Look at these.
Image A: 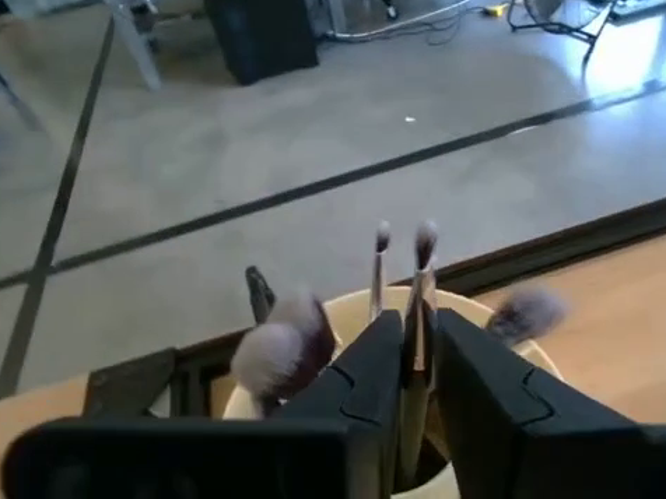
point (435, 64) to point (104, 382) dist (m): 2.36
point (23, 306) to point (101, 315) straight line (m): 0.32
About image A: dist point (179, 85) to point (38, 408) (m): 2.62
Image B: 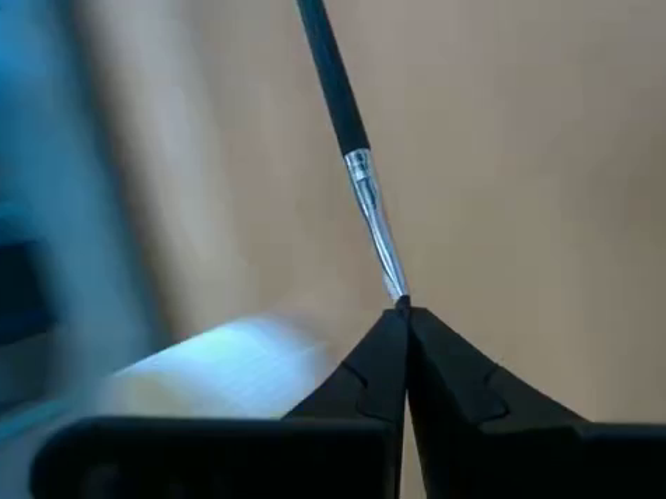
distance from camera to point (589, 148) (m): 0.19
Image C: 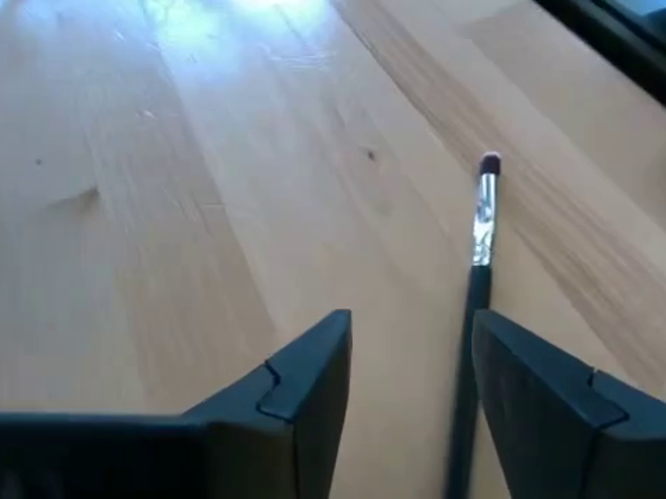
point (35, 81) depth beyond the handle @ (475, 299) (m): 0.10
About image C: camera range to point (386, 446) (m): 0.14
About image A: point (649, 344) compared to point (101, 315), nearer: point (649, 344)
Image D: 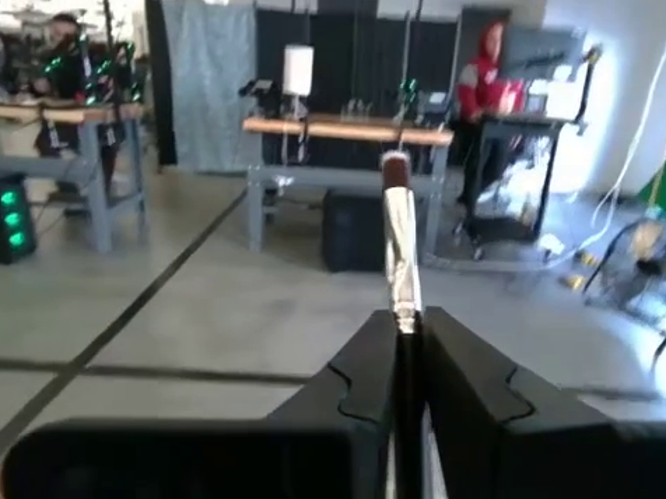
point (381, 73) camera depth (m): 3.75
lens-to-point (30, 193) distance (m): 2.80
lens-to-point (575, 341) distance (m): 2.08
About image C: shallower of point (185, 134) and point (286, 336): point (286, 336)
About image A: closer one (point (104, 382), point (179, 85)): point (104, 382)
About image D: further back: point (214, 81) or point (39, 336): point (214, 81)
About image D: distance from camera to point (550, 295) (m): 2.52
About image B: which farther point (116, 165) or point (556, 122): point (116, 165)
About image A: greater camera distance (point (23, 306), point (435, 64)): point (435, 64)
